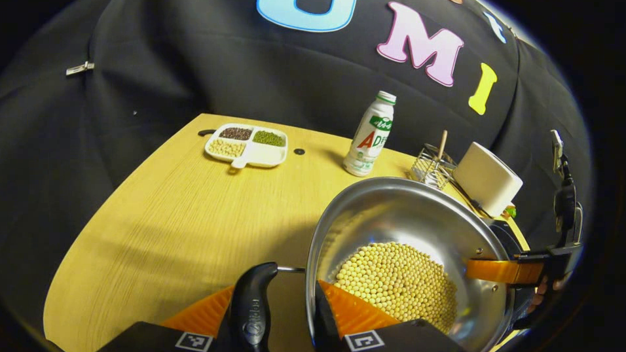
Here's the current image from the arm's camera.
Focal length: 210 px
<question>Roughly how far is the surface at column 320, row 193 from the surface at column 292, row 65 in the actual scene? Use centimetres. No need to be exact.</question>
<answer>45 centimetres.</answer>
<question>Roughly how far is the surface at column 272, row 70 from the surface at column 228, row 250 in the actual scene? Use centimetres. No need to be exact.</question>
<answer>56 centimetres.</answer>
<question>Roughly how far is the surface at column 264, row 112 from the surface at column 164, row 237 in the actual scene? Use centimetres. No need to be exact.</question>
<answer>52 centimetres.</answer>
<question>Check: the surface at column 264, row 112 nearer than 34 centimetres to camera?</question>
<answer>Nope.</answer>
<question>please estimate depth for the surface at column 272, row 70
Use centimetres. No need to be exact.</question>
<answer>54 centimetres.</answer>
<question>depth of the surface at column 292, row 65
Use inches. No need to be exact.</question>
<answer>21 inches.</answer>
